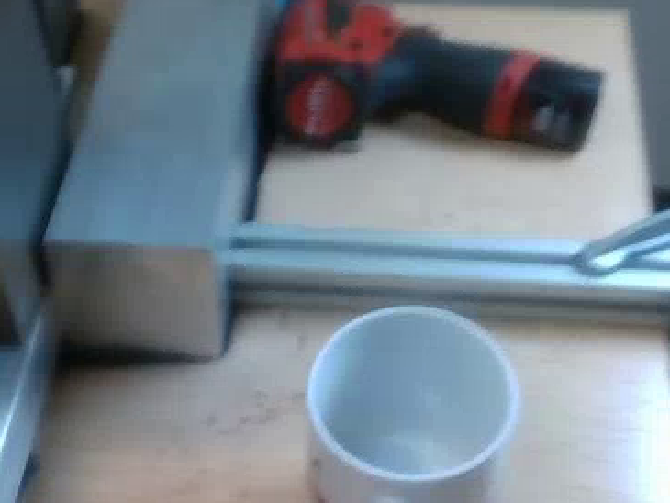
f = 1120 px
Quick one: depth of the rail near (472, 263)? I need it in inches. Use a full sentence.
The rail near (472, 263) has a depth from the camera of 22.4 in.
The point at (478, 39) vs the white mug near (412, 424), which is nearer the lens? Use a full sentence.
Comparing the point at (478, 39) with the white mug near (412, 424), the nearer to the camera is the white mug near (412, 424).
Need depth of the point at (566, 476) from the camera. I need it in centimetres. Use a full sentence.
Seen from the camera, the point at (566, 476) lies at a depth of 51.4 cm.
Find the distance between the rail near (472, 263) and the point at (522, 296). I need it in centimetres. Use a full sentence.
A straight line from the rail near (472, 263) to the point at (522, 296) would be 3.0 cm long.
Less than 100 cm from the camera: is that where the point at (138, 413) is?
yes
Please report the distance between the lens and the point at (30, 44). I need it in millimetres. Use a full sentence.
The distance from the camera to the point at (30, 44) is 497 mm.
